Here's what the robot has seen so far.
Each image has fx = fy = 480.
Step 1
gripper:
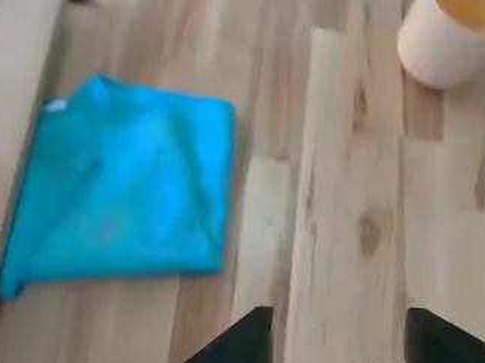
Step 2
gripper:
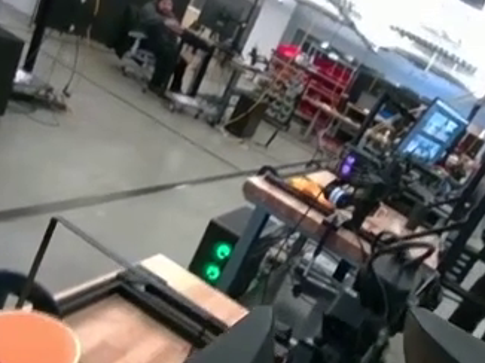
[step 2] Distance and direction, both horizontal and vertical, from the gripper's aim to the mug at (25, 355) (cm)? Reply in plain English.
25.6 cm to the left and 17.7 cm down in the gripper frame.
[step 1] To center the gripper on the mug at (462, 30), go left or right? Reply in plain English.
Right!
